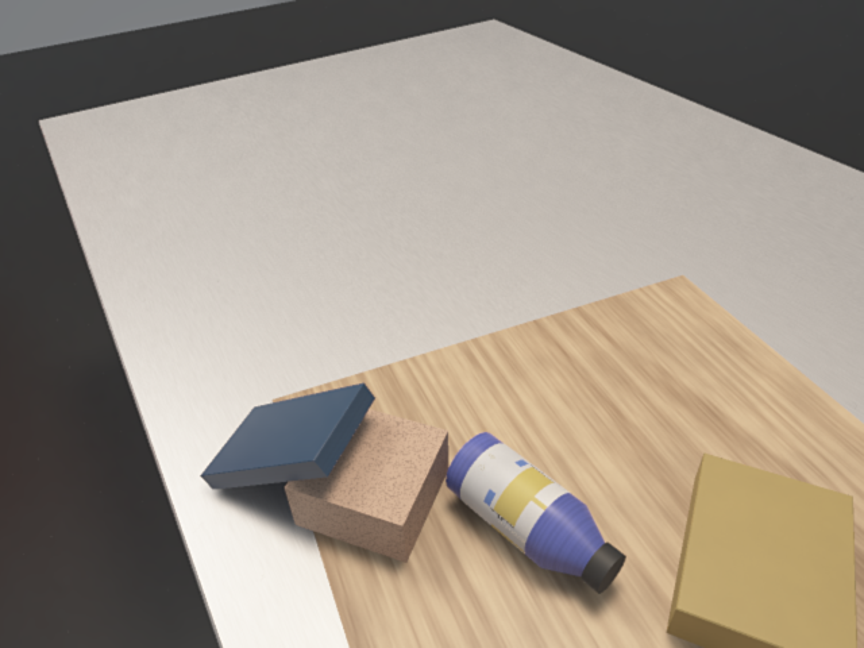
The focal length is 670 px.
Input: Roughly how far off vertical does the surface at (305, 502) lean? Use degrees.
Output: 0
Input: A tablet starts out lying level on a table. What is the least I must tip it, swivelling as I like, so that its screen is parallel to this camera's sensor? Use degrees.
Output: 50
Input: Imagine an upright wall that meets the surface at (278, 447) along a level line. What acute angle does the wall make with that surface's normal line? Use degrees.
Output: 31
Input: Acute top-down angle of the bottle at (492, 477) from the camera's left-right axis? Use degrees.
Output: 47
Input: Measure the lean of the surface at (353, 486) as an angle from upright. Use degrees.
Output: 90
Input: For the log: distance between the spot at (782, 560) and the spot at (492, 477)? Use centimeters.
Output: 19.0
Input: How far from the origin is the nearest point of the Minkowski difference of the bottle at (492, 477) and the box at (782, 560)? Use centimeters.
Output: 3.4
